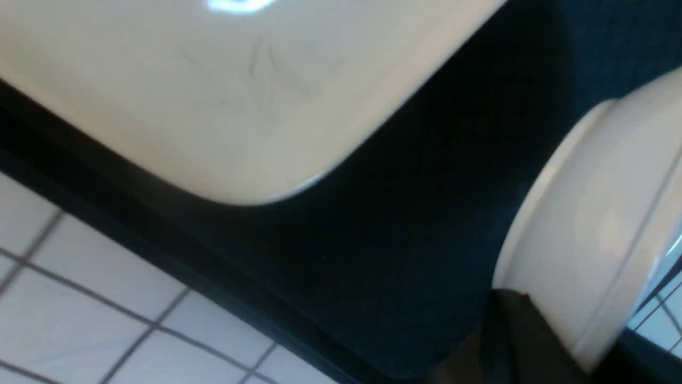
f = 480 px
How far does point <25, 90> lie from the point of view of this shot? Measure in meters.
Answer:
0.116
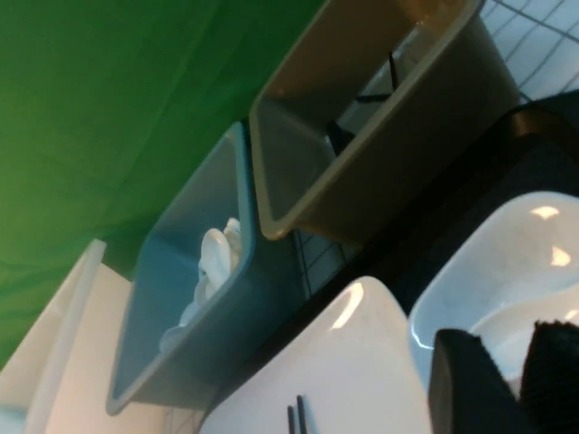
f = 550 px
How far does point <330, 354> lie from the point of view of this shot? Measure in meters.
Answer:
0.423
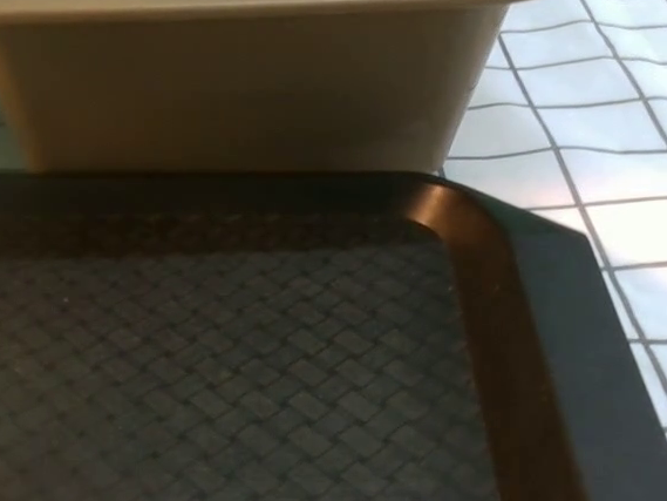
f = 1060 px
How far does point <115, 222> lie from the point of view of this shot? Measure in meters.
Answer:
0.403
